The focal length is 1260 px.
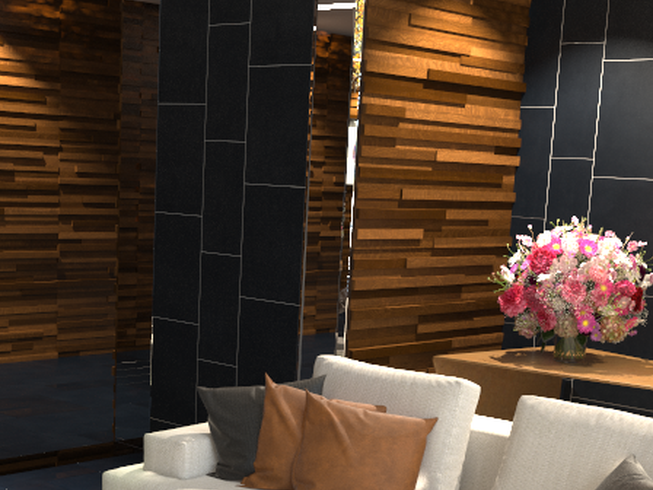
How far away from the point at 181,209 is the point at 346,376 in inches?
86.7

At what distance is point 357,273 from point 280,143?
754 millimetres

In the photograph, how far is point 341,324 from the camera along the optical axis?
232 inches

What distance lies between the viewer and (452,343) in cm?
649

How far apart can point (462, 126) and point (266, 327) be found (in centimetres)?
140

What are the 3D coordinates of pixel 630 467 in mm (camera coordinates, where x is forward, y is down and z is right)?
(3753, 669, 914)

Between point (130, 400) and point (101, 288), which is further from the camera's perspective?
point (101, 288)

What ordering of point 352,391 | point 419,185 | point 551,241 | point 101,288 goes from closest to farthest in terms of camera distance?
point 352,391 < point 551,241 < point 419,185 < point 101,288

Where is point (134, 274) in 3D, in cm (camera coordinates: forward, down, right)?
(688, 17, -105)

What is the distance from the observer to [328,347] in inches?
234

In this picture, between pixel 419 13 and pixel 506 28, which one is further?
pixel 506 28

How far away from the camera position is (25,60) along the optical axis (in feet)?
31.3

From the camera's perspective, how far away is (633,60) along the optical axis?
20.8 feet

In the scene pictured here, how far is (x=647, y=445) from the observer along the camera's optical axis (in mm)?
3873

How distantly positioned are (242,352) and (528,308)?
4.81 ft

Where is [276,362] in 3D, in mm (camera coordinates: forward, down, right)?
(6175, 581, -248)

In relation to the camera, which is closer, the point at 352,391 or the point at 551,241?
the point at 352,391

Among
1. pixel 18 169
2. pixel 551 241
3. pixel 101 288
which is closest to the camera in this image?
pixel 551 241

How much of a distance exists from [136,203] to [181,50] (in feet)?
2.79

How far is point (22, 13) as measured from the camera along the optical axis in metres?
9.50

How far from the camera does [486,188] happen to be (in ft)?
21.7

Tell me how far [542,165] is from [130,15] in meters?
2.30

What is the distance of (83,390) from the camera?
8562 mm
